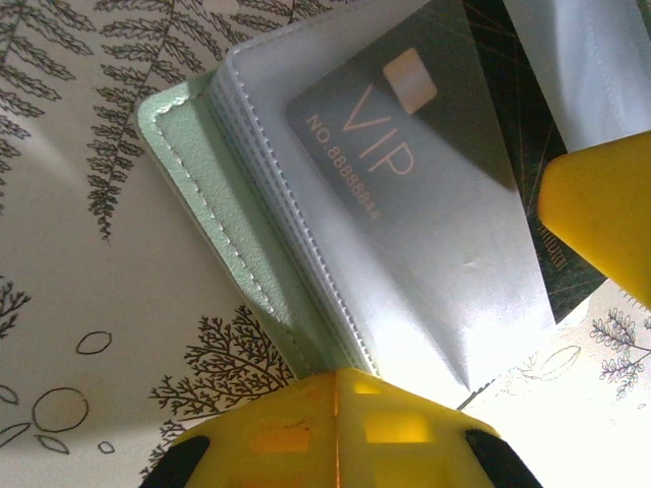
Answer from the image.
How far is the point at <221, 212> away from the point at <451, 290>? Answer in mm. 54 mm
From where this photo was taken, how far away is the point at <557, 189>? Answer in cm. 8.5 cm
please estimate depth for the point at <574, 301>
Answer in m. 0.106 m
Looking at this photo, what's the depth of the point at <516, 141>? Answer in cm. 9.2 cm
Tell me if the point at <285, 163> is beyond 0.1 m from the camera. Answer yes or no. no
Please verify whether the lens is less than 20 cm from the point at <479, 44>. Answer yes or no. yes
